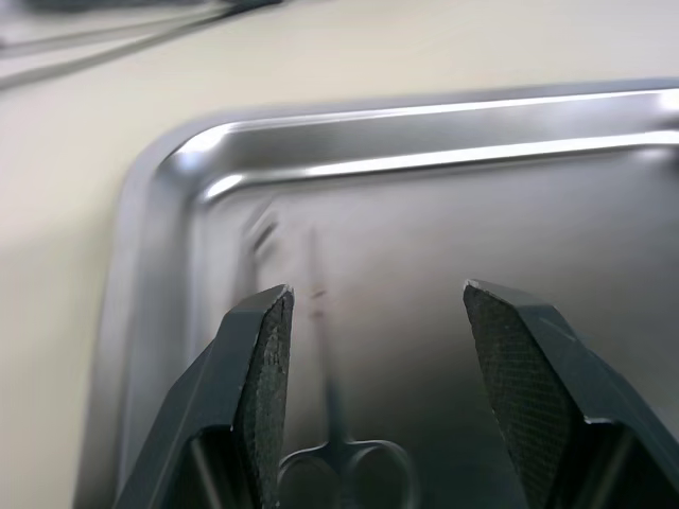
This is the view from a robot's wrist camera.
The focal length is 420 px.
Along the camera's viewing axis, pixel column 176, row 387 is 7 centimeters out.
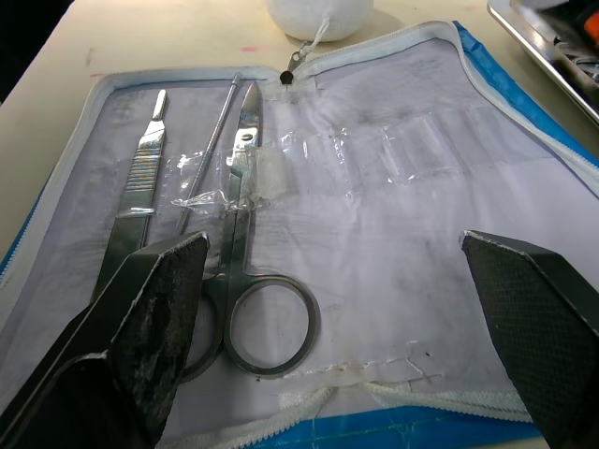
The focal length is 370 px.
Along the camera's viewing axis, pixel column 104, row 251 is 11 centimeters out.
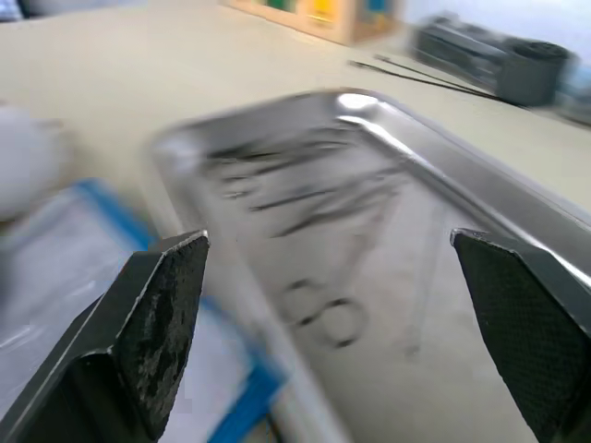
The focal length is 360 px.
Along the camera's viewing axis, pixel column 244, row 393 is 13 centimeters out.
